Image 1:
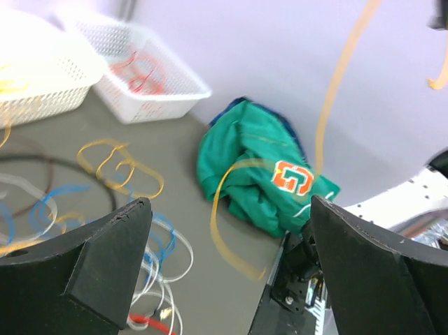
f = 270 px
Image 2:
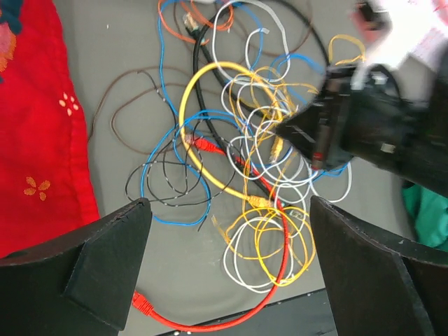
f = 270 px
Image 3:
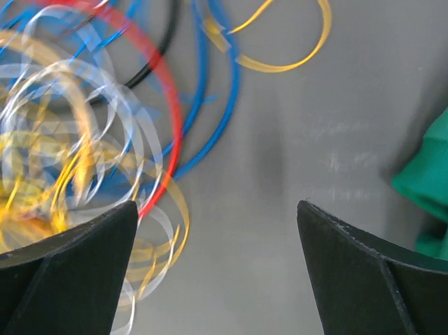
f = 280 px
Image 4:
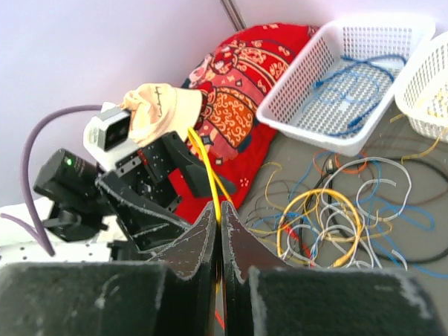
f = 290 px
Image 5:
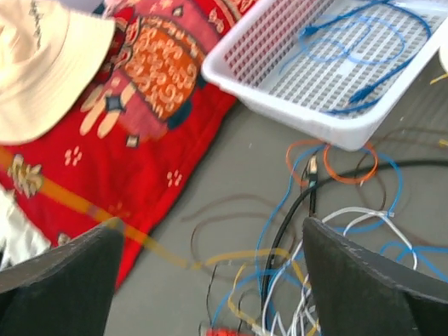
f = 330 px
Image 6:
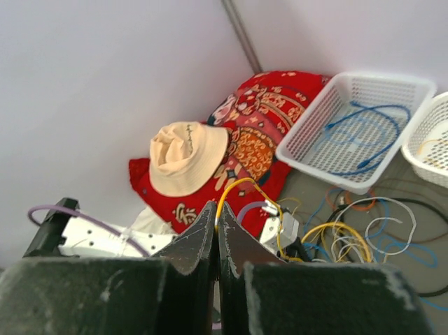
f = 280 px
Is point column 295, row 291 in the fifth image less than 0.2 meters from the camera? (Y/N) N
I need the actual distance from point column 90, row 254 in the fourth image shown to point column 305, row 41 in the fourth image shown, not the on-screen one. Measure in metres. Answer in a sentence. It's about 0.710 meters.
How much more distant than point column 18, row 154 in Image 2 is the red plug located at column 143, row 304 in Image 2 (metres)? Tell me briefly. by 0.074 meters
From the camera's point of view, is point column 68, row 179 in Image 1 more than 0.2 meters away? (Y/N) Y
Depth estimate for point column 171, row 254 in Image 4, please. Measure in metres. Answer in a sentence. I'd say 0.081 meters.
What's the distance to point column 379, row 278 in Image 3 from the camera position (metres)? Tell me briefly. 0.073 meters or so.
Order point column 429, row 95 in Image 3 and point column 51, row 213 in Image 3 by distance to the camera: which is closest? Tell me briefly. Point column 429, row 95 in Image 3, I think.
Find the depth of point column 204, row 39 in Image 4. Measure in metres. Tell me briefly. Estimated at 0.930 meters.
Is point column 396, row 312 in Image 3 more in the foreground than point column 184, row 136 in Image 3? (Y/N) Y
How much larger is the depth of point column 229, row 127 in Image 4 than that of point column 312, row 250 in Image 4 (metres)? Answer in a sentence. Point column 229, row 127 in Image 4 is 0.142 meters farther back.
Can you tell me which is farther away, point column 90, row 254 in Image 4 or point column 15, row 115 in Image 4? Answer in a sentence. I think point column 15, row 115 in Image 4.
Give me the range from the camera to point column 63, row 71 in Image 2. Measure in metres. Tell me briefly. Estimated at 0.285 meters.
